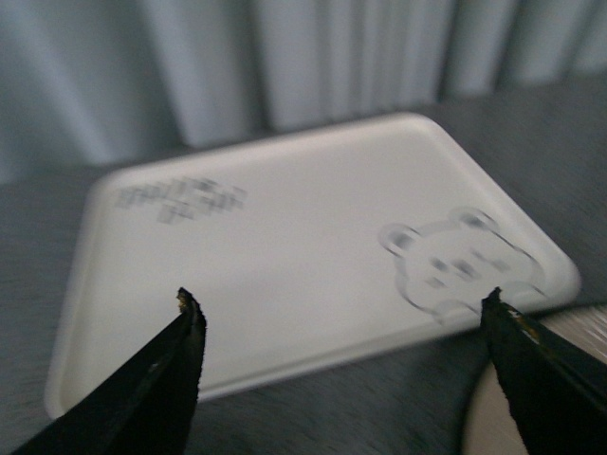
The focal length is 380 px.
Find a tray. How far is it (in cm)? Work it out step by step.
Position in the image: (361, 258)
Endpoints: (64, 306), (517, 207)
Apparent size = sqrt((517 - 64)^2 + (306 - 207)^2) = 464 px
True size: about 39.9 cm
Distance = focal length * true size / apparent size = 380 * 39.9 / 464 = 32.7 cm
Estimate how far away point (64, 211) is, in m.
0.384
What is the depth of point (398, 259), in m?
0.319
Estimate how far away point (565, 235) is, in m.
0.328
